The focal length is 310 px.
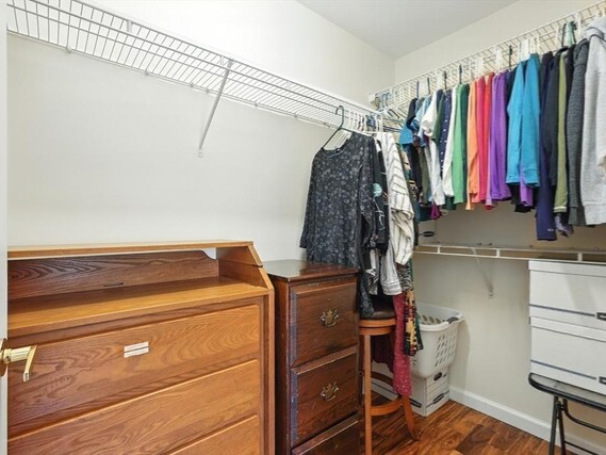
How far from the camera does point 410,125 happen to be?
1701 millimetres

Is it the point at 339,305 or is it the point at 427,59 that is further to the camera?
the point at 427,59

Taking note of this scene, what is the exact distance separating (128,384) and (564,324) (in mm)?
1681

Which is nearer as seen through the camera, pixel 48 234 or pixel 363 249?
pixel 48 234

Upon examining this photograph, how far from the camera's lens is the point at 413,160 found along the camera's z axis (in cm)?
174

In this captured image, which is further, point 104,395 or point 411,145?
point 411,145

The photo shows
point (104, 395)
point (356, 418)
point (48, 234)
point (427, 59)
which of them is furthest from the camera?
point (427, 59)

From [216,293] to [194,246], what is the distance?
180 millimetres

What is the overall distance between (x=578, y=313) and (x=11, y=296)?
2084mm

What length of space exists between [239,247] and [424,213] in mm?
1093

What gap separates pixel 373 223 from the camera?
140 cm

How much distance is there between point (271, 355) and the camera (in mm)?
1100

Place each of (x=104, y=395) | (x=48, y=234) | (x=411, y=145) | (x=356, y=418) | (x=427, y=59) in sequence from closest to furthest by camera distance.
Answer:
(x=104, y=395) → (x=48, y=234) → (x=356, y=418) → (x=411, y=145) → (x=427, y=59)

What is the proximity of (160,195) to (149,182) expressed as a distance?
7 centimetres

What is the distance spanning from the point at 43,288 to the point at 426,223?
2.19m

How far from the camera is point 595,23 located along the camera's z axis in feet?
3.83

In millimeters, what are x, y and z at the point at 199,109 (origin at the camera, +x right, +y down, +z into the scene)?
(-474, -542, 1403)

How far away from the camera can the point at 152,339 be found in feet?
2.79

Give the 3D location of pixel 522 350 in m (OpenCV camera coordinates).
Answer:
(1.28, 0.72, 1.84)

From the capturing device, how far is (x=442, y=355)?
6.38 feet

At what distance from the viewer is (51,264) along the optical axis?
1.00 meters

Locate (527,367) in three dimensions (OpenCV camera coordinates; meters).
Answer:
(1.29, 0.80, 1.81)

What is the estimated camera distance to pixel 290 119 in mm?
1762
